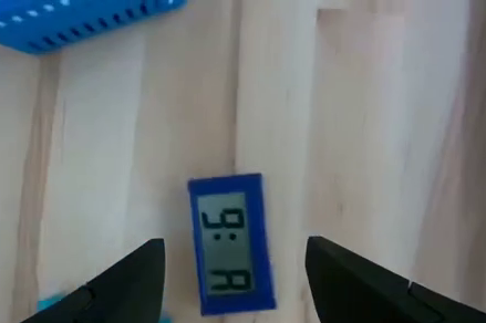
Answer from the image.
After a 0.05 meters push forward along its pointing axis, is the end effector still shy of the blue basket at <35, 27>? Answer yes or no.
Yes
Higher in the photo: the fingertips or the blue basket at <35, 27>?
In the photo, the blue basket at <35, 27> appears higher than the fingertips.
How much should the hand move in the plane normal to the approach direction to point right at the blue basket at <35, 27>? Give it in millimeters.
You'd move 90 millimeters to the left and 71 millimeters up.
